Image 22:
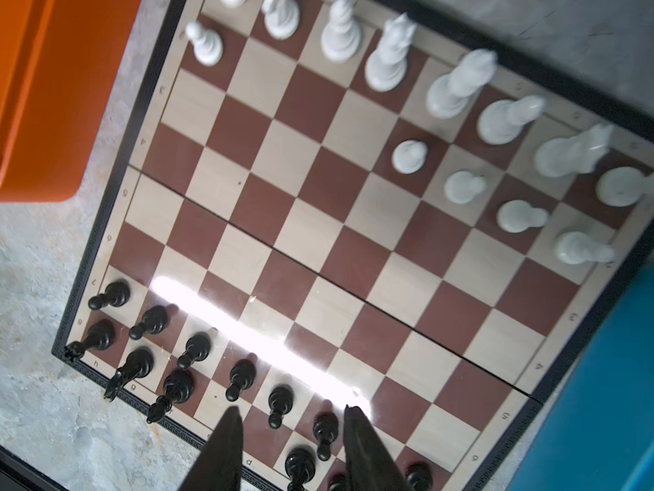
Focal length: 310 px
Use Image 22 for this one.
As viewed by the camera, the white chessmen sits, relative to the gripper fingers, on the right.
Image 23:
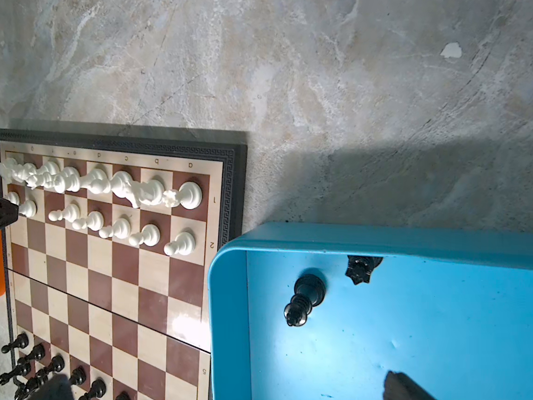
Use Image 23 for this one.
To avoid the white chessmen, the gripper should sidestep right.
